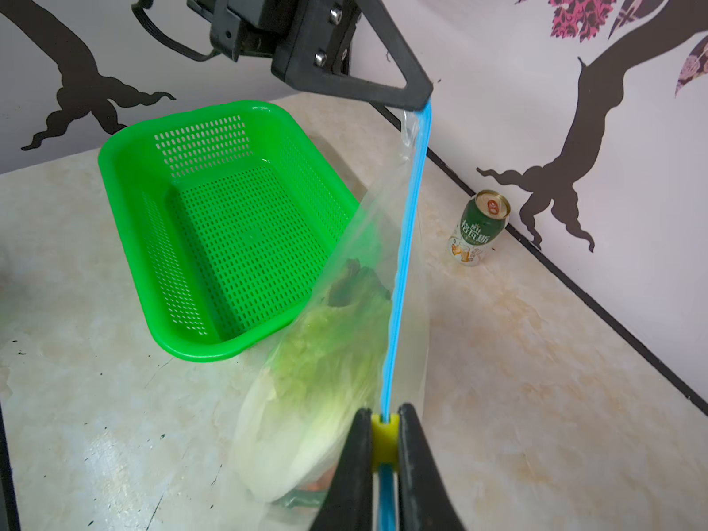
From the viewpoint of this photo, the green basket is 0.50 m away.
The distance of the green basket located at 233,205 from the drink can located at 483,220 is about 0.40 m.
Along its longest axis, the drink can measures 0.12 m.
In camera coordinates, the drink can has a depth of 0.42 m.
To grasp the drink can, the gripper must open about 0.06 m.
